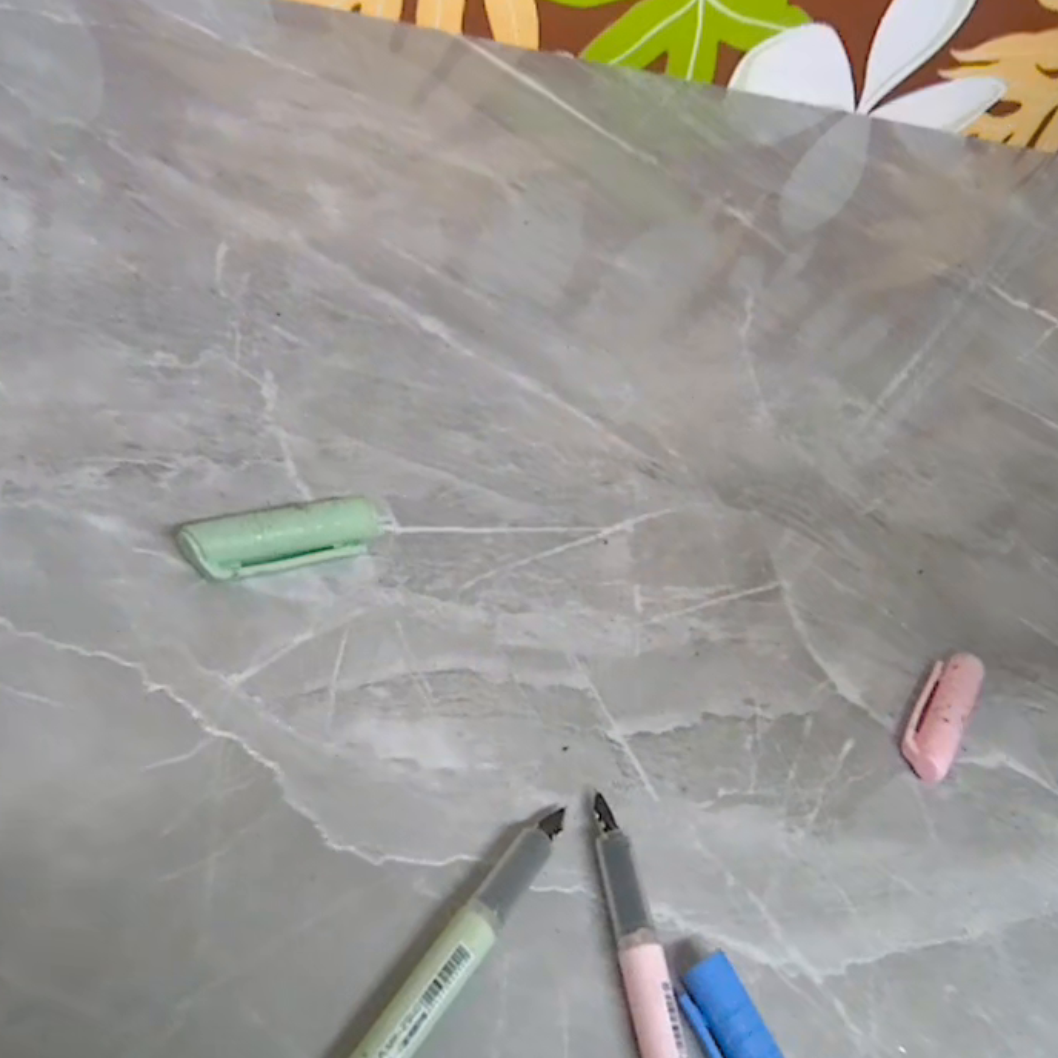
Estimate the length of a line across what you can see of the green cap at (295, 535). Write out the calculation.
Real span ≈ 6.2 cm
Edge pixels: (182, 555), (391, 520)
Apparent span = √((391 - 182)² + (555 - 520)²) = 212 px
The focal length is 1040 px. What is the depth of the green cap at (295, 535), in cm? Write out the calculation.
Depth = focal length × real span / apparent span = 1040 × 6.2 / 212 = 30.4 cm
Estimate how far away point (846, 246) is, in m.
0.560
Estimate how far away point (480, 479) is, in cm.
36.0
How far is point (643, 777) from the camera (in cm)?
31.6
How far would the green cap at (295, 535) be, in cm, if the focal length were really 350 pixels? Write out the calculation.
Depth = focal length × real span / apparent span = 350 × 6.2 / 212 = 10.2 cm
